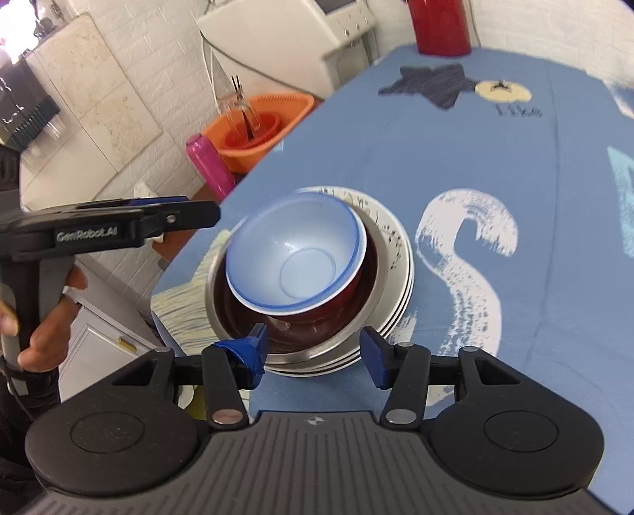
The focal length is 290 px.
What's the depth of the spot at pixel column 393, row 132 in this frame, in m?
0.391 metres

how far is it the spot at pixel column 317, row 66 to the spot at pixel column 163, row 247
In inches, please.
24.9 inches

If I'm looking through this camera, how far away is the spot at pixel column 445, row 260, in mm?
256 millimetres

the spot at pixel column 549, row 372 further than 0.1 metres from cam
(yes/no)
yes

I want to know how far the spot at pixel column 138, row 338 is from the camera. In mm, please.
629 millimetres

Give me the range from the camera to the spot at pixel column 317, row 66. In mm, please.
634 millimetres

